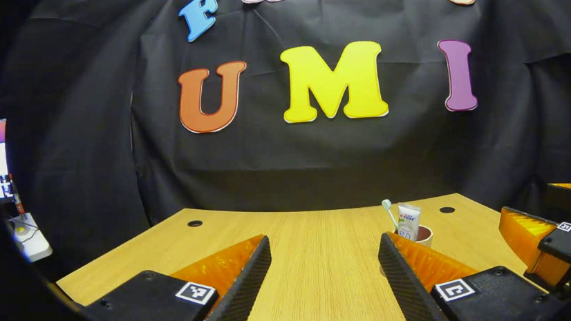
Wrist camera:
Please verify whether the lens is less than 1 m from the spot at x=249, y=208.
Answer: yes
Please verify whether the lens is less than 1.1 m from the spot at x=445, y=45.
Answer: yes
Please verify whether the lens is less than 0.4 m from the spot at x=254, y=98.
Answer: no
